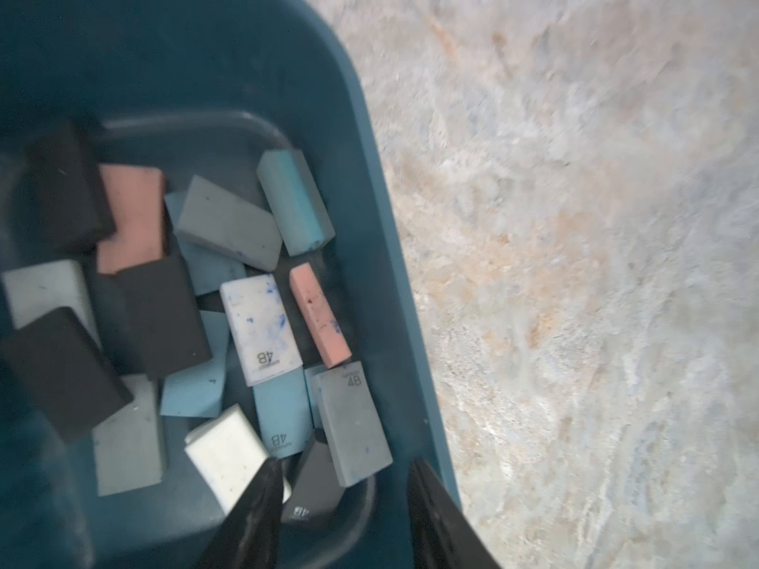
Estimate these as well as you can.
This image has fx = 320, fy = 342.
Operator question: is the storage box @ (203,59) on the right of the gripper? (yes/no)
No.
Would the gripper still be short of the storage box @ (203,59) after advancing 20 centimeters in the direction it points? (yes/no)
No.
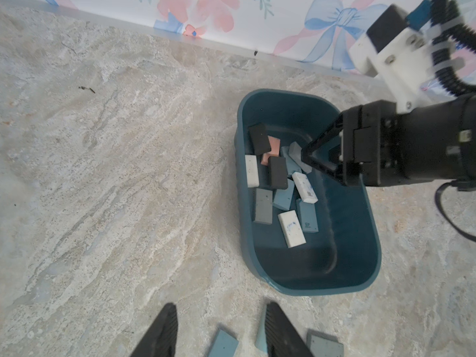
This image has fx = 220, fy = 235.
Would the gripper still be short of the light blue eraser @ (219,355) after advancing 3 centimeters in the direction it points? (yes/no)
Yes.
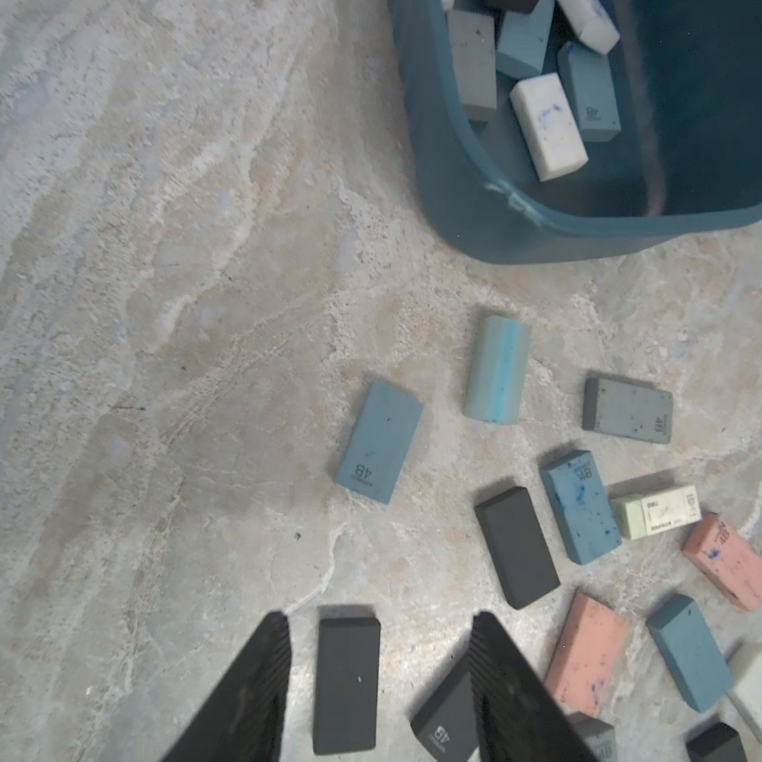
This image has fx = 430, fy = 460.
Would the gripper still be short of the black eraser @ (347,679) after advancing 2.1 centimeters in the direction it points? (yes/no)
Yes.
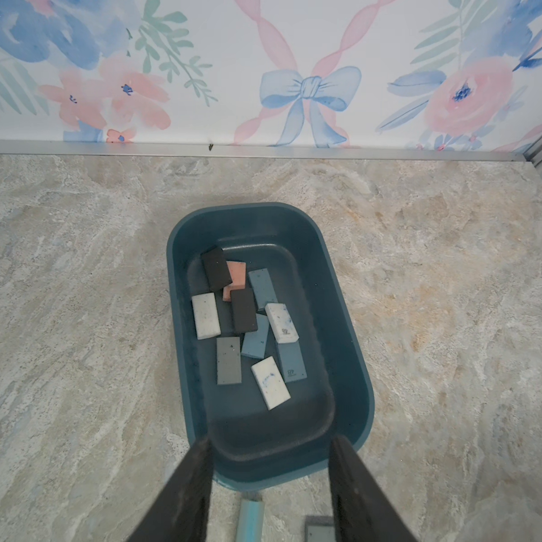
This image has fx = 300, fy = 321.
Would the gripper still be short of the storage box @ (351,366) after advancing 26 centimeters in the direction it points? (yes/no)
No.
